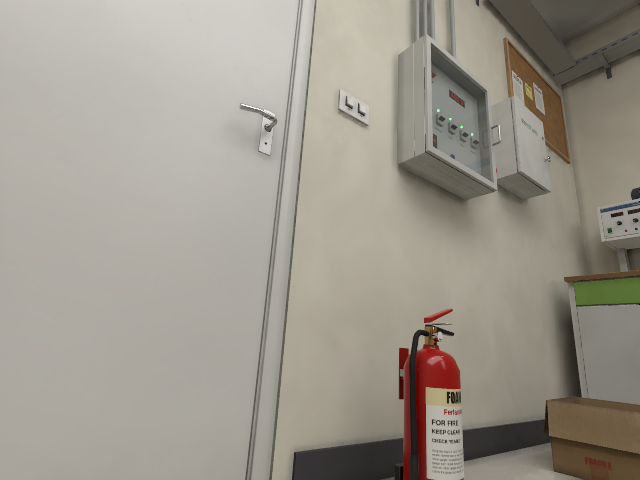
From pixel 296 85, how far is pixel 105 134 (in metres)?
0.631

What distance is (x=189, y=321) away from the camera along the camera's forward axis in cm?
88.0

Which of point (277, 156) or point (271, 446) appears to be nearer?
point (271, 446)

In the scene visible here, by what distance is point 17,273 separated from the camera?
70.1 cm

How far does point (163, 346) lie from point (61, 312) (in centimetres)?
21.7

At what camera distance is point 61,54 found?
0.818 m

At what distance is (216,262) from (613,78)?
3.344 metres

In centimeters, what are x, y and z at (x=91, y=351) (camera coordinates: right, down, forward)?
(-47.6, 23.2, 74.9)

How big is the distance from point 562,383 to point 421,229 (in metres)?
1.369

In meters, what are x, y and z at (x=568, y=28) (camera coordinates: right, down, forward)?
(2.049, -1.744, 2.965)

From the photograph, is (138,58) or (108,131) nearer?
(108,131)

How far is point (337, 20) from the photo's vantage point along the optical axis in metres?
1.398

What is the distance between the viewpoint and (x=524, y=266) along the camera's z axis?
6.531 feet

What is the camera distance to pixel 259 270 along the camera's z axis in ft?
3.351

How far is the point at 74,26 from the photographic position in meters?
0.845

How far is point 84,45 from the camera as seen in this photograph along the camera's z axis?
2.791ft

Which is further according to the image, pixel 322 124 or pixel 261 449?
pixel 322 124

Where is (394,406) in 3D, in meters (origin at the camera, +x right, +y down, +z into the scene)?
(0.250, 0.558, 1.205)

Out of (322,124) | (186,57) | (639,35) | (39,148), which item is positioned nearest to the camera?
(39,148)

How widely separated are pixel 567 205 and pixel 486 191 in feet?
4.640

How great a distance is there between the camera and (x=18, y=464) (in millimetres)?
652

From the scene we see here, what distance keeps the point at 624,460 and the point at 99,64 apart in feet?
6.358

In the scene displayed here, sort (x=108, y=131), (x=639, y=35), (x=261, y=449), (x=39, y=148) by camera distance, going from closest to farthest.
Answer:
(x=39, y=148)
(x=108, y=131)
(x=261, y=449)
(x=639, y=35)
